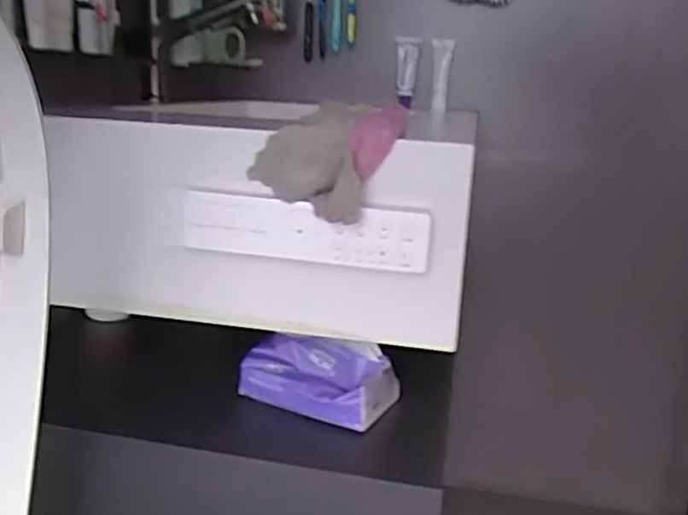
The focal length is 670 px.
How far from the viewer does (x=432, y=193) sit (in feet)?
1.78

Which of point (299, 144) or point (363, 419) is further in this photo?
point (363, 419)

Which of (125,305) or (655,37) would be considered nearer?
(125,305)

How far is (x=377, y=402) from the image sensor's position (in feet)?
2.37

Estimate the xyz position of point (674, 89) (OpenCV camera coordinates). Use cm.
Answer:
(71.3, -36.2, 145.2)

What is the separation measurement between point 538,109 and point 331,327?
0.90 meters

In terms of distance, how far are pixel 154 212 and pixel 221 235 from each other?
0.06 m

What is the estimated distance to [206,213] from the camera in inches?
22.25

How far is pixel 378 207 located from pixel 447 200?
2.21 inches

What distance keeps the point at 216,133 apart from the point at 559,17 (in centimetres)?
94.7

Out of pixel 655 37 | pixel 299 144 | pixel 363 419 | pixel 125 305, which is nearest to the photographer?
pixel 299 144

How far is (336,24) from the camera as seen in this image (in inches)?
55.13

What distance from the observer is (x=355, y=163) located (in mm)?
537

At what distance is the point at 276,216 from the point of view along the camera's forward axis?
1.833 ft

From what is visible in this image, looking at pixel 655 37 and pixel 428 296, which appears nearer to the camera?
pixel 428 296

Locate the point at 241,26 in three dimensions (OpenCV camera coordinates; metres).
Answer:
(-0.162, -0.365, 1.060)

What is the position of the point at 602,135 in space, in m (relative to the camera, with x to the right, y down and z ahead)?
(0.544, -0.258, 1.420)

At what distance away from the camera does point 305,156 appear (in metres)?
0.55

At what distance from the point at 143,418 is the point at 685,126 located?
4.321 feet

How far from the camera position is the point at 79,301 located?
24.95 inches

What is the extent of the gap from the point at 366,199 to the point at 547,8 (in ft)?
3.06

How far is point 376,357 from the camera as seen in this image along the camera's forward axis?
0.73m

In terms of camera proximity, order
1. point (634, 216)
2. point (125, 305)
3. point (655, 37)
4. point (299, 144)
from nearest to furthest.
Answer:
point (299, 144) → point (125, 305) → point (655, 37) → point (634, 216)
